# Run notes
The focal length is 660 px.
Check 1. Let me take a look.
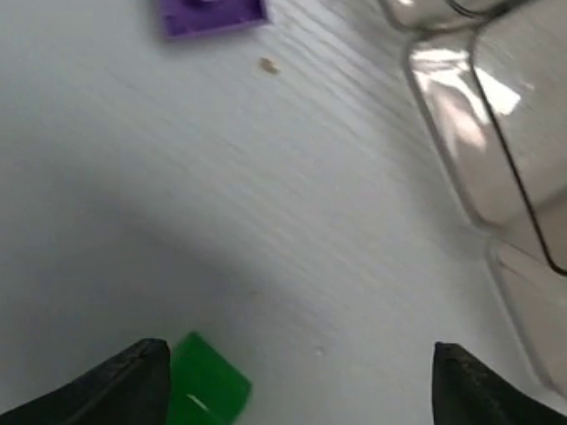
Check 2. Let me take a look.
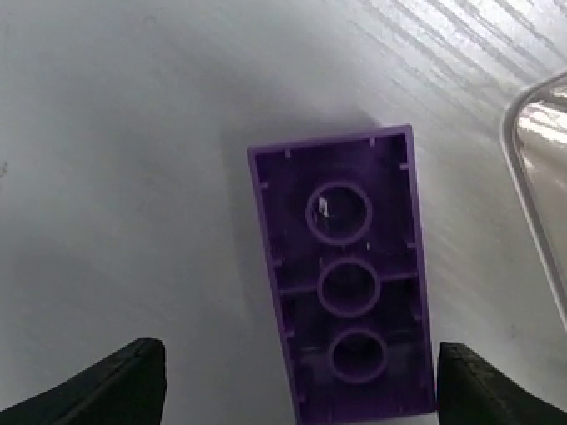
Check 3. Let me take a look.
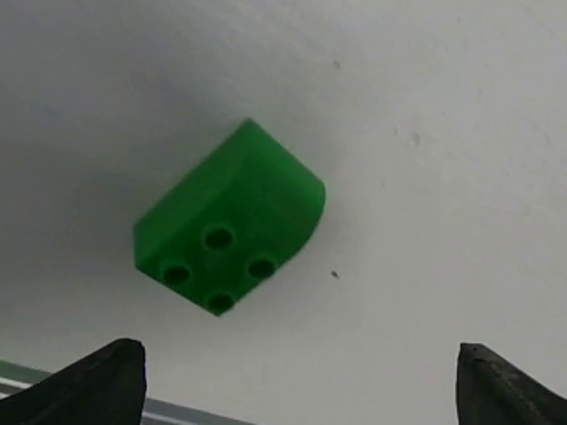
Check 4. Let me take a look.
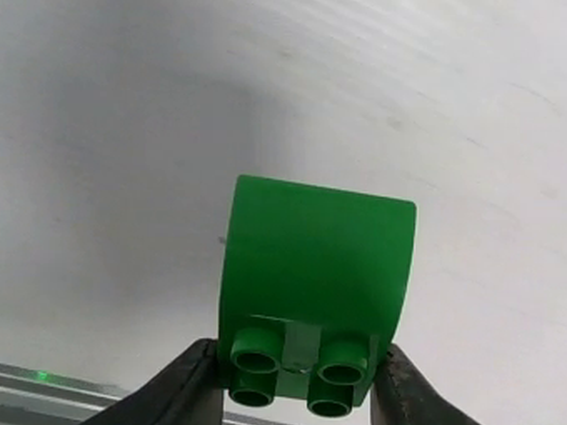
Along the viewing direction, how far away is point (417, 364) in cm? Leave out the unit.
23.7
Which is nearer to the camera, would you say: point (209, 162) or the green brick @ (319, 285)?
green brick @ (319, 285)
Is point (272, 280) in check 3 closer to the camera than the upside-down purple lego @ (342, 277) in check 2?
no
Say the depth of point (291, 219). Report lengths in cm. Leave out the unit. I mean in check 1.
23.7
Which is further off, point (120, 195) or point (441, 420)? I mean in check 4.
point (120, 195)
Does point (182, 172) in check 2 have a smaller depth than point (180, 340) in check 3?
yes
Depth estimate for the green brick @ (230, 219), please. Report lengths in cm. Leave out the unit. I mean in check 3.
17.1
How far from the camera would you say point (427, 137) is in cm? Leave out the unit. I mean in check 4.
17.8
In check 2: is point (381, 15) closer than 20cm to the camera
yes
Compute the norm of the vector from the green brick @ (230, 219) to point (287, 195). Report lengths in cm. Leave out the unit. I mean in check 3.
1.7
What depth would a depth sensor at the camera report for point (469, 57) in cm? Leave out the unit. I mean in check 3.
18.0
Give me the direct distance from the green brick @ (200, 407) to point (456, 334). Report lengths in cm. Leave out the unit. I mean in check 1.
10.3
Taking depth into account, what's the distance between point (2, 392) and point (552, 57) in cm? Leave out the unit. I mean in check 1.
23.3
